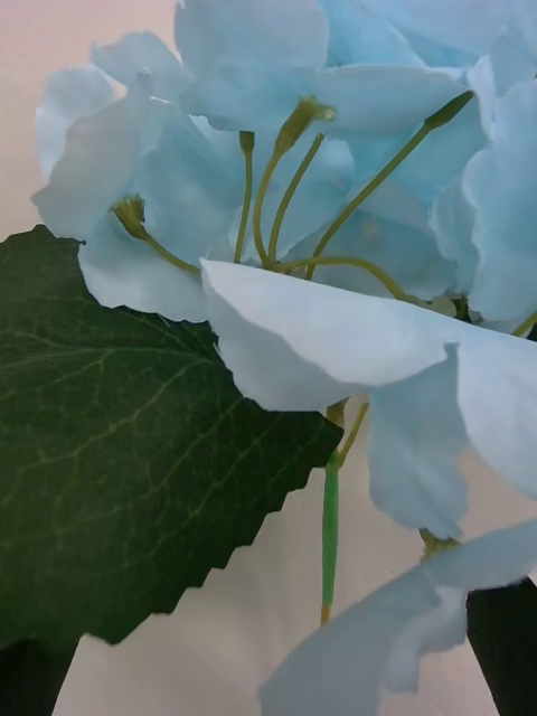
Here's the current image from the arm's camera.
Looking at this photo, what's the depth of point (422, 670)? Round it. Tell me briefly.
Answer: Close to 16 cm.
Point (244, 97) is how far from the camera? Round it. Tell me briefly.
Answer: Roughly 8 cm from the viewpoint.
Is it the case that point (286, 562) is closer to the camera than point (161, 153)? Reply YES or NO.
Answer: NO.
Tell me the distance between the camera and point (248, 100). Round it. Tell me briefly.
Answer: 8 cm from the camera.
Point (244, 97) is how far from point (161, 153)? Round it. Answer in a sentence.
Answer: It comes to 2 cm.
